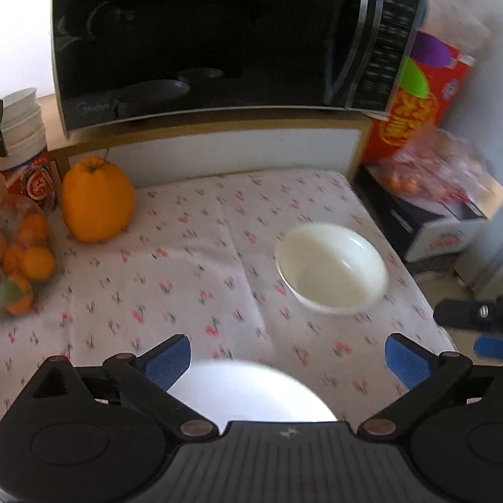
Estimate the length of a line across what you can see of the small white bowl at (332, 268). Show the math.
Physical size: about 11.8 cm
Edges: (297, 225), (366, 311)
Apparent size = sqrt((366 - 297)^2 + (311 - 225)^2) = 110 px
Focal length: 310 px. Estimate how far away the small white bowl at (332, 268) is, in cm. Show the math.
Depth = focal length * physical size / apparent size = 310 * 11.8 / 110 = 33.3 cm
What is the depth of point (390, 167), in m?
0.65
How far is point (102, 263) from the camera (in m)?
0.31
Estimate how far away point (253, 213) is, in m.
0.41
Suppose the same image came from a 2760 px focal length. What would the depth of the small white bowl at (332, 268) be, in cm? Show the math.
Depth = focal length * physical size / apparent size = 2760 * 11.8 / 110 = 296.1 cm
